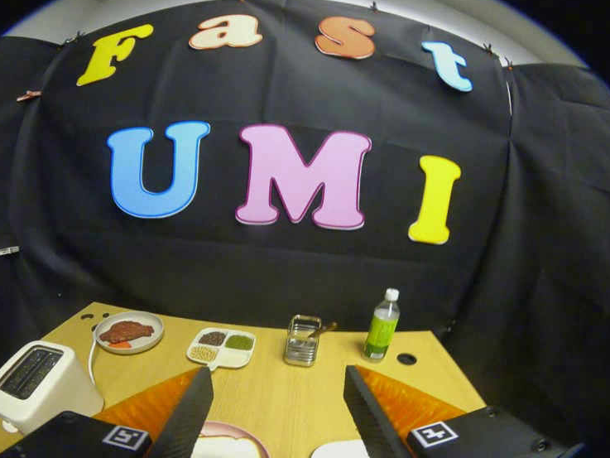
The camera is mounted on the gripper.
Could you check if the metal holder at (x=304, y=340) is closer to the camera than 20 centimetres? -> no
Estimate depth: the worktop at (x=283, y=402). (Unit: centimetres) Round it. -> 44 centimetres
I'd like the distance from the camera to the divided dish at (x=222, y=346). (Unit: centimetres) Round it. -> 60 centimetres
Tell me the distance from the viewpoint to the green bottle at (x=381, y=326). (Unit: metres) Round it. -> 0.59 metres
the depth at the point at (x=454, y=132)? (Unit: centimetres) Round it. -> 81 centimetres
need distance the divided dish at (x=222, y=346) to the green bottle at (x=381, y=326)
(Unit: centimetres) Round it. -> 40 centimetres
